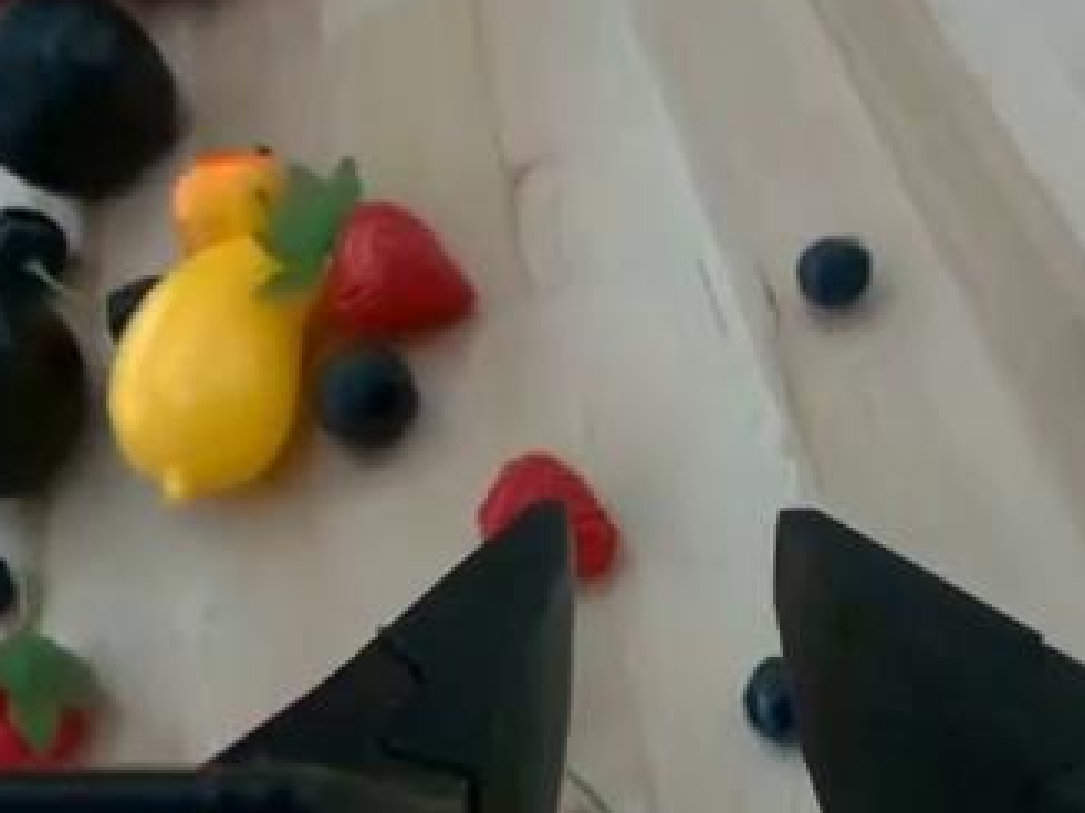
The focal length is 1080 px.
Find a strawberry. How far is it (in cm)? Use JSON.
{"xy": [4, 711], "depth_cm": 21.4}
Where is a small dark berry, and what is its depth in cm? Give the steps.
Position in the image: (363, 383)
Endpoints: (316, 396), (416, 396)
Apparent span = 416 - 316 = 100 px
Actual span ~ 2.2 cm
Depth = focal length * actual span / apparent span = 1080 * 2.2 / 100 = 23.8 cm
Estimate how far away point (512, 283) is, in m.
0.254
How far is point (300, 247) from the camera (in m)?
0.247
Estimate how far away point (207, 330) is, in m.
0.236
